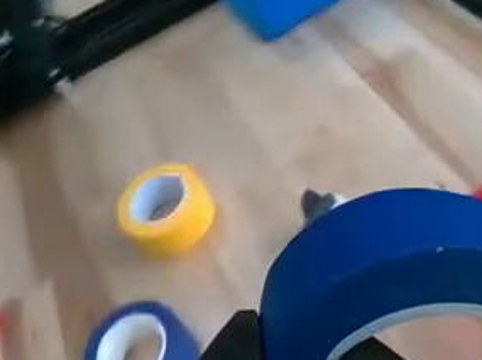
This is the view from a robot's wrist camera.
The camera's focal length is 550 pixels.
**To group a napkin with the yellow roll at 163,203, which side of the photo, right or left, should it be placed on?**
left

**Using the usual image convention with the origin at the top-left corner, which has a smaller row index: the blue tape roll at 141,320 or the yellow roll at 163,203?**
the yellow roll

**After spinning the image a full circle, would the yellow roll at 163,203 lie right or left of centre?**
left

